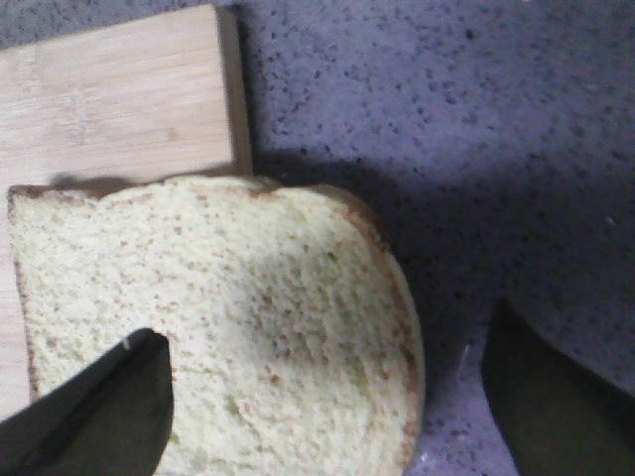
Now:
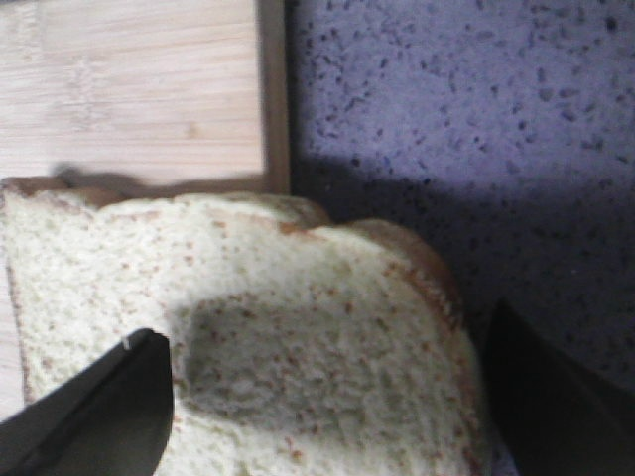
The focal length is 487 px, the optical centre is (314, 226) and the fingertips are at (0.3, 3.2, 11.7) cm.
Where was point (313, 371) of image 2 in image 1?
[283, 304]
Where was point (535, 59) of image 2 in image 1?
[423, 62]
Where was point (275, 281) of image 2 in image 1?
[248, 236]
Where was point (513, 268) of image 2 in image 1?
[427, 218]
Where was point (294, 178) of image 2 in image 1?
[256, 168]
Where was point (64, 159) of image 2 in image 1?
[62, 170]
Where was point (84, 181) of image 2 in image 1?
[80, 185]
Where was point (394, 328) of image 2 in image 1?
[341, 258]
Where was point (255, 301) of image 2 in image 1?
[234, 255]
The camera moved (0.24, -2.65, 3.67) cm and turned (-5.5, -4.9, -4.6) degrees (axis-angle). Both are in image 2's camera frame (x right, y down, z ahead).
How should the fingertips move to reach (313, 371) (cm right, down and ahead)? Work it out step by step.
Match in image 1: (283, 304)
Lens distortion: small
Without the rotation = (283, 304) rotated by (5.5, 4.9, 4.6) degrees = (321, 256)
Parallax in y = 256 − 371 = -115 px
Pixels from centre = 256 − 226 = 30 px
Depth = (focal length × move down − pixels from centre × move ahead) / parallax = (487 × (-2.65) − 30 × 3.67) / (-115) = (-1290.55 − 110.1) / (-115) = -1400.65 / (-115) = 12.2 cm
Right of the camera = (x − centre x) × depth / focal length = (313 − 314) × 12.2 / 487 = 0.0 cm
Down from the camera = (y − centre y) × depth / focal length = (371 − 226) × 12.2 / 487 = 3.6 cm
From the fingertips = (right, down, depth) − fingertips = (0.0, 3.6, 12.2) − (0.3, 3.2, 11.7) = (-0.3, 0.4, 0.5) cm
Between the fingers? yes
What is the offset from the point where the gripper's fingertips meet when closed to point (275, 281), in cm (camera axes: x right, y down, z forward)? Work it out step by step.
Match in image 1: (248, 236)
Lens distortion: small
Without the rotation = (248, 236) rotated by (5.5, 4.9, 4.6) degrees = (291, 186)
Parallax in y = 186 − 281 = -95 px
Pixels from centre = 186 − 226 = -40 px
Depth = (focal length × move down − pixels from centre × move ahead) / parallax = (487 × (-2.65) − (-40) × 3.67) / (-95) = (-1290.55 − (-146.8)) / (-95) = -1143.75 / (-95) = 12.0 cm
Right of the camera = (x − centre x) × depth / focal length = (275 − 314) × 12.0 / 487 = -1.0 cm
Down from the camera = (y − centre y) × depth / focal length = (281 − 226) × 12.0 / 487 = 1.4 cm
From the fingertips = (right, down, depth) − fingertips = (-1.0, 1.4, 12.0) − (0.3, 3.2, 11.7) = (-1.3, -1.8, 0.3) cm
Between the fingers? maybe
